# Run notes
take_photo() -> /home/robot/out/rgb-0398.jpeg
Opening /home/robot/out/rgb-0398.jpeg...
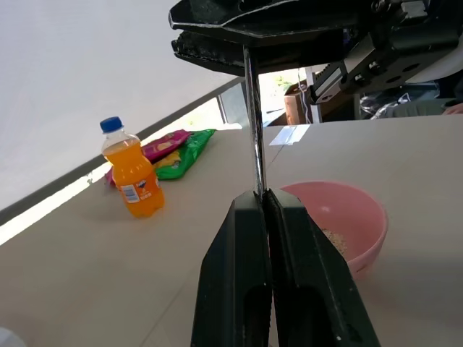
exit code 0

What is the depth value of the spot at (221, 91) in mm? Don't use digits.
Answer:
one thousand two hundred fifty-four millimetres
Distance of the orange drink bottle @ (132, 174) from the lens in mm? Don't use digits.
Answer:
four hundred twenty-nine millimetres
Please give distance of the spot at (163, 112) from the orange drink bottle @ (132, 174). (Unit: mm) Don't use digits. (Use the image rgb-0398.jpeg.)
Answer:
five hundred eighty-three millimetres
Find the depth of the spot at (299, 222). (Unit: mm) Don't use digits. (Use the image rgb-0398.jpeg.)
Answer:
seventy-three millimetres
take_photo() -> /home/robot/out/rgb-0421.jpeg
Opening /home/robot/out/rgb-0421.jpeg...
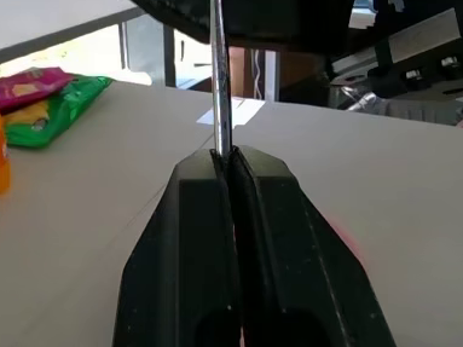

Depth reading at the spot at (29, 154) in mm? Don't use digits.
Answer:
five hundred twenty-four millimetres
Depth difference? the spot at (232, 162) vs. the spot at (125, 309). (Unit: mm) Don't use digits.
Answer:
thirty-two millimetres
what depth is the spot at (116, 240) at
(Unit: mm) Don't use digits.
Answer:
three hundred ninety-seven millimetres
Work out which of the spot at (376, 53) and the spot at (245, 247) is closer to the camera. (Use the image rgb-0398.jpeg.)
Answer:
the spot at (245, 247)
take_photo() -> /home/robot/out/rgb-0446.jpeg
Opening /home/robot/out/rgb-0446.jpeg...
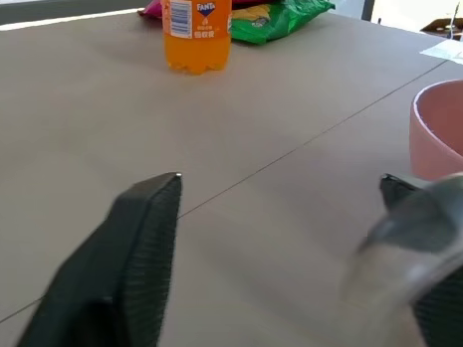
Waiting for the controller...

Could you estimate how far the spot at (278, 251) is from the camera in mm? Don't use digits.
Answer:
one hundred seventy-two millimetres
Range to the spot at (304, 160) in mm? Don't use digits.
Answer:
two hundred forty-one millimetres
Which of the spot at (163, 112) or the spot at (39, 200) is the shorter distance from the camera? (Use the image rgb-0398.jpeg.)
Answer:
the spot at (39, 200)
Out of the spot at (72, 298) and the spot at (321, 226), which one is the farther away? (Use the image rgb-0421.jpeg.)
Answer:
the spot at (72, 298)
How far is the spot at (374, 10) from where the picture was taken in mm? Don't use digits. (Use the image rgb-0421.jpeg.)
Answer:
one hundred thirty-two millimetres
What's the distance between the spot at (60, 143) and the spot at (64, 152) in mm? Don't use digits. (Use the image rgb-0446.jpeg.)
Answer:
thirteen millimetres
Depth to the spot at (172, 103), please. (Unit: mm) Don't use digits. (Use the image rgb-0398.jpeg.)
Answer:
nine hundred ninety-eight millimetres
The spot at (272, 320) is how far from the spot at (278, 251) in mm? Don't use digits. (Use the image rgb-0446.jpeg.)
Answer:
thirty-seven millimetres
